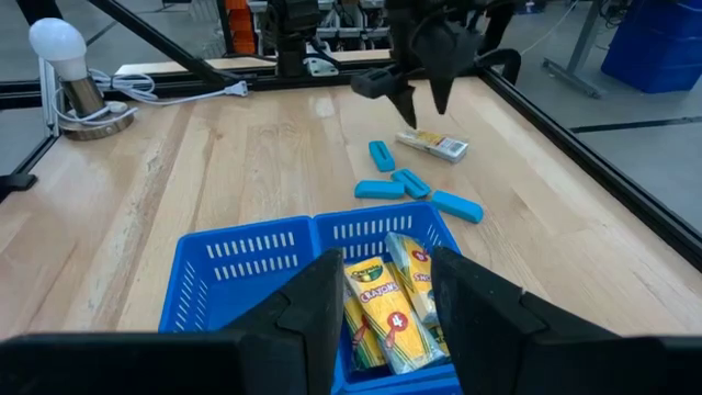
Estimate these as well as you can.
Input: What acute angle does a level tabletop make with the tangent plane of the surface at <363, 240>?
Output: 80°.
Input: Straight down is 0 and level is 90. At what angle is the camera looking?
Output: 51°.
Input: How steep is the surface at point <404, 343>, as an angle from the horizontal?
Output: 7°.
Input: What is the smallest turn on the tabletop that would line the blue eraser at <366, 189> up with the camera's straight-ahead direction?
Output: 84°.
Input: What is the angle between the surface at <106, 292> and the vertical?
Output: 90°.
